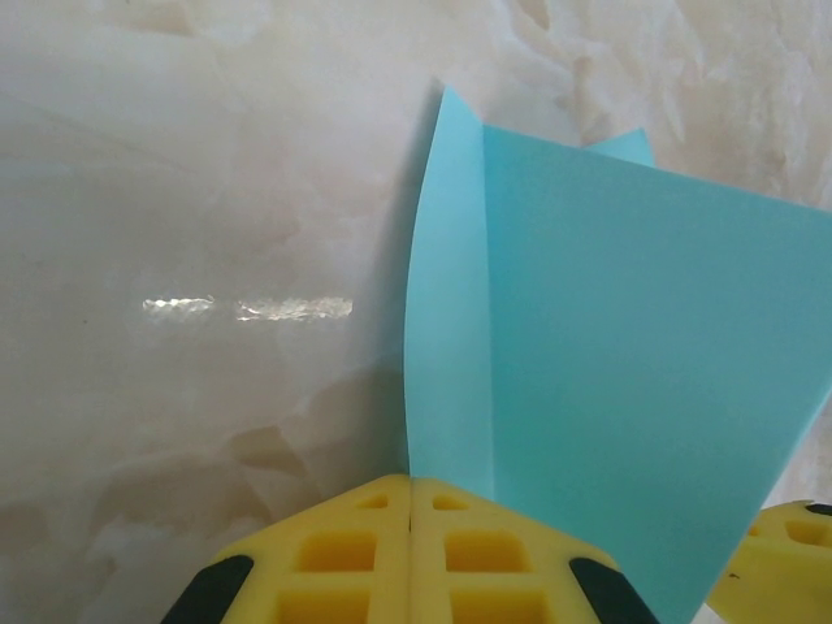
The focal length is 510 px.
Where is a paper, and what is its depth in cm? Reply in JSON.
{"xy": [619, 324], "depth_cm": 9.8}
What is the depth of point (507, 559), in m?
0.072
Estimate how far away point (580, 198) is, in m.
0.101
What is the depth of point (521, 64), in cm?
12.0
